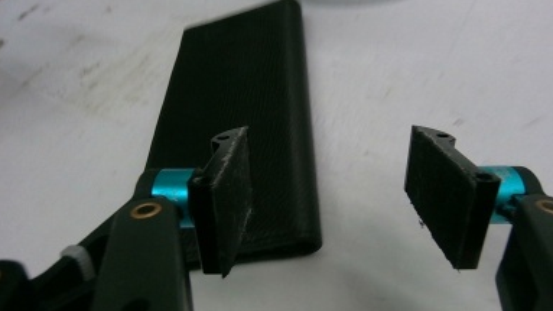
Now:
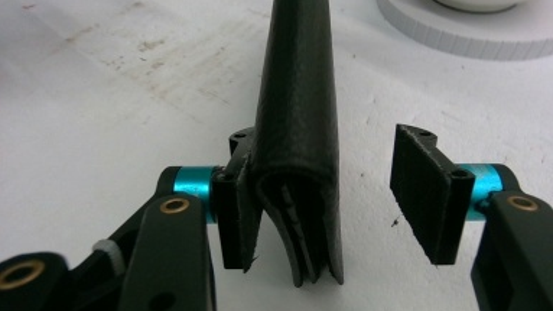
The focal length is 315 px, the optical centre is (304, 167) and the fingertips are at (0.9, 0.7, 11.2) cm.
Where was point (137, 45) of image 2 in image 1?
[78, 73]
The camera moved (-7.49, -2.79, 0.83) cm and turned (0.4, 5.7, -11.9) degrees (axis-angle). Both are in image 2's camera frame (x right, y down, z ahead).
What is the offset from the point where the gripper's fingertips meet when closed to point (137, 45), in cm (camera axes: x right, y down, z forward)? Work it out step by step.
Match in image 1: (78, 73)
Lens distortion: small
With the camera's turn undone = (78, 73) rotated by (-0.4, -5.7, 11.9) degrees = (55, 17)
Disparity in x = 55 - 137 = -82 px
Pixels from centre = 55 - 304 = -249 px
Depth = (focal length * move right - pixels from centre * move ahead) / disparity = (315 * (-7.49) - (-249) * 0.83) / (-82) = (-2359.35 - (-206.67)) / (-82) = -2152.68 / (-82) = 26.3 cm
Right of the camera = (x - centre x) * depth / focal length = (137 - 304) * 26.3 / 315 = -13.9 cm
Down from the camera = (y - centre y) * depth / focal length = (45 - 167) * 26.3 / 315 = -10.2 cm
From the fingertips = (right, down, depth) - fingertips = (-13.9, -10.2, 26.3) - (0.9, 0.7, 11.2) = (-14.8, -10.9, 15.1) cm
Between the fingers? no
